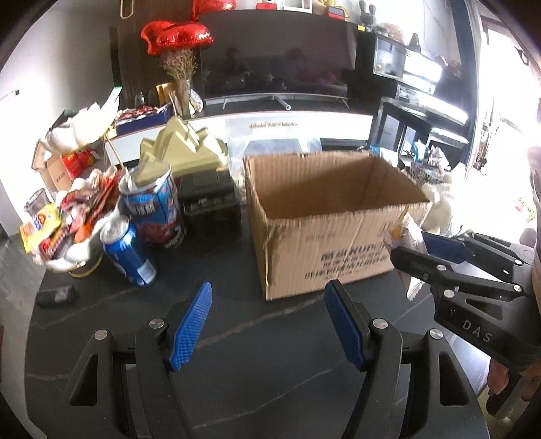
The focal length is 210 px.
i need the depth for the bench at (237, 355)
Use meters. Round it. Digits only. 0.23
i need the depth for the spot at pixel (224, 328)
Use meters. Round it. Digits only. 0.26
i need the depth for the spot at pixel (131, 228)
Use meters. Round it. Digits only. 0.25
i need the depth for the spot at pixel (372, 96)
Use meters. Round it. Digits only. 1.20
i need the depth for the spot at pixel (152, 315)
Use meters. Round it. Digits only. 0.26
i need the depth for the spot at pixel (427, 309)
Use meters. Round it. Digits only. 0.26
